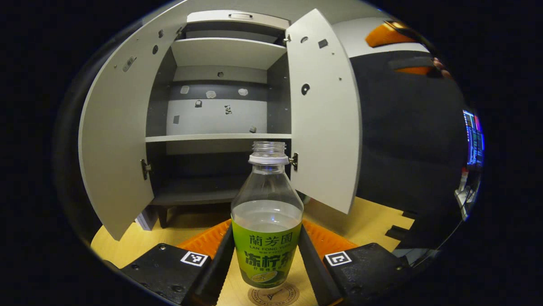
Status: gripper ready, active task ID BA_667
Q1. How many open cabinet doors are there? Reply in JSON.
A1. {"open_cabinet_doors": 2}

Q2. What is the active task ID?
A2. The active task ID is BA_667.

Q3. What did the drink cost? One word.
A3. Unknown

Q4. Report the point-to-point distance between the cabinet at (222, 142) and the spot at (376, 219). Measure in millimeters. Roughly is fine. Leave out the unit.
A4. 725

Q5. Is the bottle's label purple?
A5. No, it's green.

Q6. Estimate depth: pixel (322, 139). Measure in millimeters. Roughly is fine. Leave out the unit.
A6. 343

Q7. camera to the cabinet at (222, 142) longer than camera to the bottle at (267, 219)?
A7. Yep

